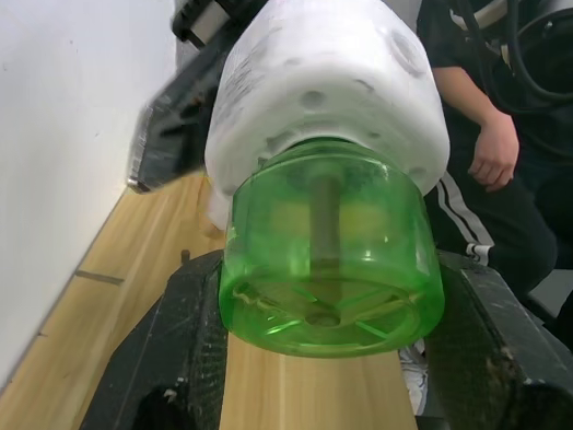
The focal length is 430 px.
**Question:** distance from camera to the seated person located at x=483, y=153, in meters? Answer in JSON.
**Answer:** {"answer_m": 0.895}

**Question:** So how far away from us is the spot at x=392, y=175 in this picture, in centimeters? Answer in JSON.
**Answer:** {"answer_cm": 7.9}

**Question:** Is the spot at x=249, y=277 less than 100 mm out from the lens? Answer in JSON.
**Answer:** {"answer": true}

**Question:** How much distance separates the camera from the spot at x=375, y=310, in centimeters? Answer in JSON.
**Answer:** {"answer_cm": 7.8}

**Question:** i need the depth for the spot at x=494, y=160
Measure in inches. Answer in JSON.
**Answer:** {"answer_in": 34.9}

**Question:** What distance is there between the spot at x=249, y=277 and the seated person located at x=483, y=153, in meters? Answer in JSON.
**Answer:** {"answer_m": 0.930}

